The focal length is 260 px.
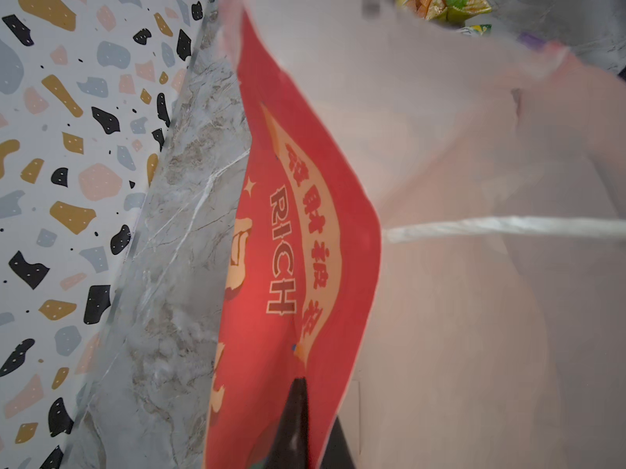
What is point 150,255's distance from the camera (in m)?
0.404

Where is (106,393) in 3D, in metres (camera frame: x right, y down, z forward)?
(-0.279, 0.201, 0.347)

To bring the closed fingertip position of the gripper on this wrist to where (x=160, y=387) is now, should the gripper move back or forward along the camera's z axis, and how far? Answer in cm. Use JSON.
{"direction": "forward", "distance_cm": 23.7}

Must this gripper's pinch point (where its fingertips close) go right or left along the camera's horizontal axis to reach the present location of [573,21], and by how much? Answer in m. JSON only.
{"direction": "right", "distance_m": 0.339}

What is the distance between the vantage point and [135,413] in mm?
327

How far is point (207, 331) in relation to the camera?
340mm

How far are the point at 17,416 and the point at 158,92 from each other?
19.37 inches

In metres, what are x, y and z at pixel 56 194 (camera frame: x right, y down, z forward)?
(-0.338, -0.050, 0.348)

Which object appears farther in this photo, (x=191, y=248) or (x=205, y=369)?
(x=191, y=248)

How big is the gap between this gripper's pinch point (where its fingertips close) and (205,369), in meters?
0.288

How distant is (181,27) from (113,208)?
0.369 meters

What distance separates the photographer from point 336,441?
6.4cm

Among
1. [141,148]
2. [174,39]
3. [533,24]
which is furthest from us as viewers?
[174,39]

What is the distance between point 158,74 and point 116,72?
0.278ft

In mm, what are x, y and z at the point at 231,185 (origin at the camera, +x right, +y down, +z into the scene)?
(-126, -69, 409)

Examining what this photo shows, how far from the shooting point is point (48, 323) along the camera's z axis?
34.2cm

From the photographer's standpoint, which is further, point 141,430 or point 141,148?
point 141,148

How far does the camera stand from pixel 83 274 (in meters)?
0.380

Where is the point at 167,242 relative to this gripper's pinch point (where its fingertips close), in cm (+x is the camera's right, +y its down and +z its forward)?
(-22.4, -4.1, 31.1)

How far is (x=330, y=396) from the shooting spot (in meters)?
0.075

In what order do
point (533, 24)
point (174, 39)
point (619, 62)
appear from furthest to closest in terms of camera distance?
point (174, 39) → point (533, 24) → point (619, 62)

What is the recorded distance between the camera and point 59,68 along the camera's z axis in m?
0.350

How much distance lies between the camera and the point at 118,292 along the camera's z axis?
1.315 feet

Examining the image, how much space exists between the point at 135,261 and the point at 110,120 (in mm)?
208

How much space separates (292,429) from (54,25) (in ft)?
1.699

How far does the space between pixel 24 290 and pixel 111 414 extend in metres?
0.180

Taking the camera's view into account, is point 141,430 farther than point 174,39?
No
